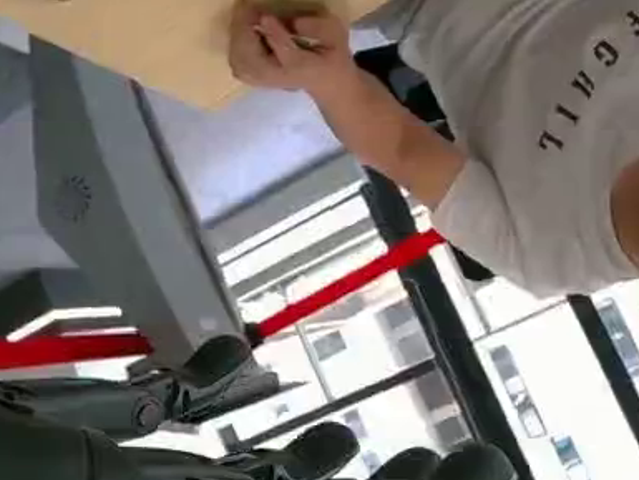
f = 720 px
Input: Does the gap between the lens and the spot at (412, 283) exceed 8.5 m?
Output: no
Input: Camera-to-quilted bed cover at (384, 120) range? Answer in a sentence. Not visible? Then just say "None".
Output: None
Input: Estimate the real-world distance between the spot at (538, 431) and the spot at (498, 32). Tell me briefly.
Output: Around 2.93 m.
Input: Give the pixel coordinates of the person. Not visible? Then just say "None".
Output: (608, 97)
